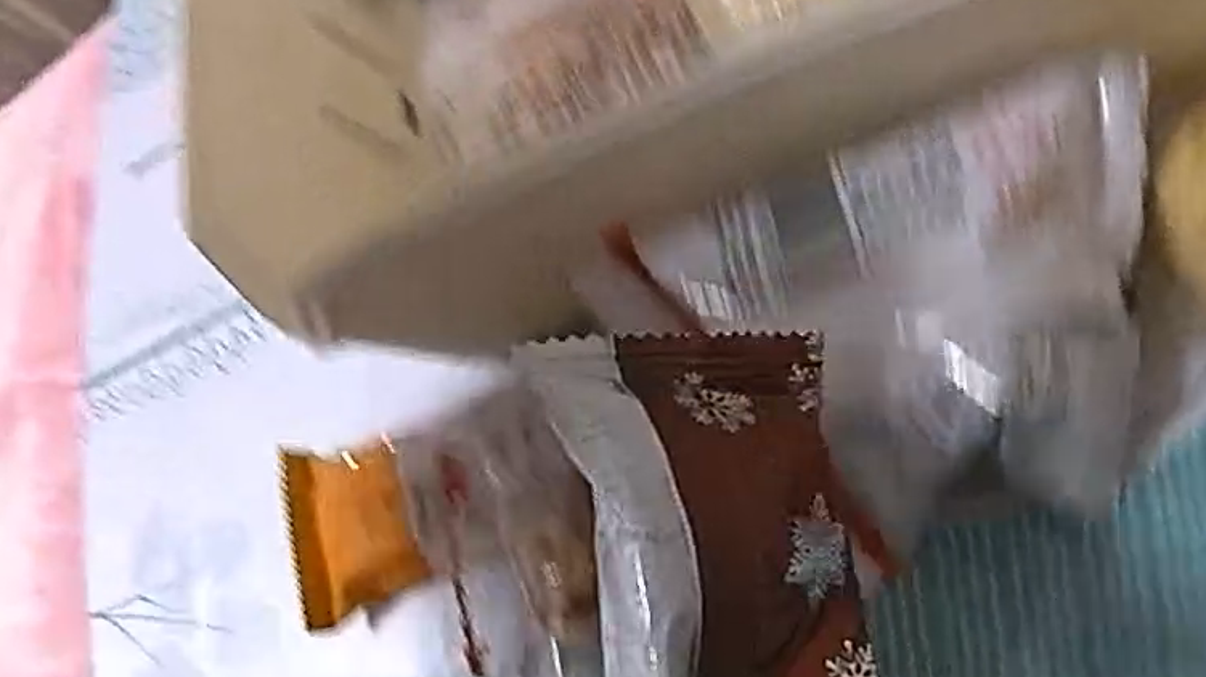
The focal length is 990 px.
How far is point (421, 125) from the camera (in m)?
0.27
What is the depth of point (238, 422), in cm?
31.3
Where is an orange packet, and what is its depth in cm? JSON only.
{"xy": [346, 539], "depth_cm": 25.8}
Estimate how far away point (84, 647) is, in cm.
53.2
